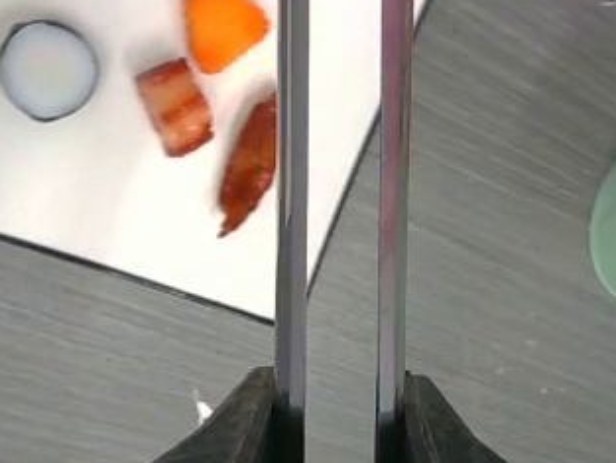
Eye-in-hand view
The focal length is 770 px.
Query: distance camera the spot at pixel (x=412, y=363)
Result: 40.5 centimetres
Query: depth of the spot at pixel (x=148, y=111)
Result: 31.5 centimetres
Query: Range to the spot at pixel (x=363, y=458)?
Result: 40.9 centimetres
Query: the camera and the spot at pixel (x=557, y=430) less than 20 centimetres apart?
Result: Nope
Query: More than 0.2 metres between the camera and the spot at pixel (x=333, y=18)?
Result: Yep
